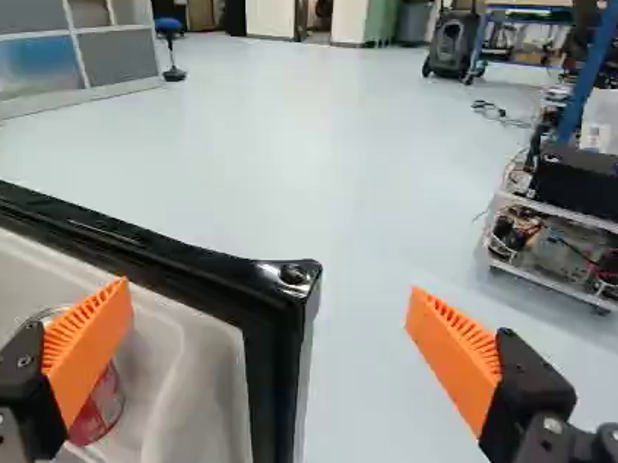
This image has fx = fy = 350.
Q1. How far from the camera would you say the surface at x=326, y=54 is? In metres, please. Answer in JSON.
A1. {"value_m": 6.18}

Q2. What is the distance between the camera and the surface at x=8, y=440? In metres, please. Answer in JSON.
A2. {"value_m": 0.09}

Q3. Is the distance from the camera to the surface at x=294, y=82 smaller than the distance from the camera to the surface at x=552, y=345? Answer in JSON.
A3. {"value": false}

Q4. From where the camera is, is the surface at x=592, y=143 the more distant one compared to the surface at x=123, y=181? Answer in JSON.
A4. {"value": false}

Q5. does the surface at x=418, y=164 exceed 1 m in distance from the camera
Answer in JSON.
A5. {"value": true}

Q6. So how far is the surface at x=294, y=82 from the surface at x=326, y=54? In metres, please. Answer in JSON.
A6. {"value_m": 2.31}

